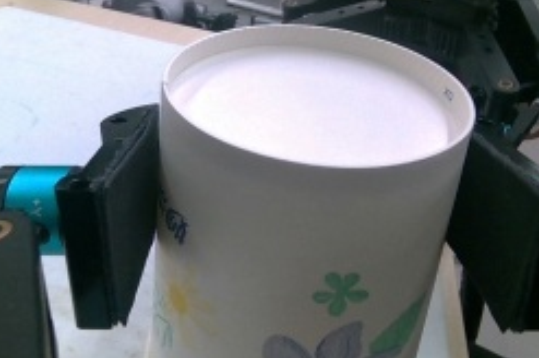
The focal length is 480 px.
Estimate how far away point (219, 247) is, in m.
0.084
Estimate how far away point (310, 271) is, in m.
0.080
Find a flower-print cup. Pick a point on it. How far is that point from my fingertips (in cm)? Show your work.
Where the fingertips would meet: at (293, 166), depth ≈ 11.4 cm
Flower-print cup: at (315, 121), depth ≈ 8.8 cm
Ahead = object depth - fingertip depth = 8.8 - 11.4 = -2.6 cm
Right of the fingertips ≈ 0.2 cm
Down from the fingertips ≈ -1.0 cm
Distance = √(ahead² + right² + down²) = √((-2.6)² + 0.2² + (-1.0)²) = 2.8 cm
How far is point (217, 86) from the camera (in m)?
0.095
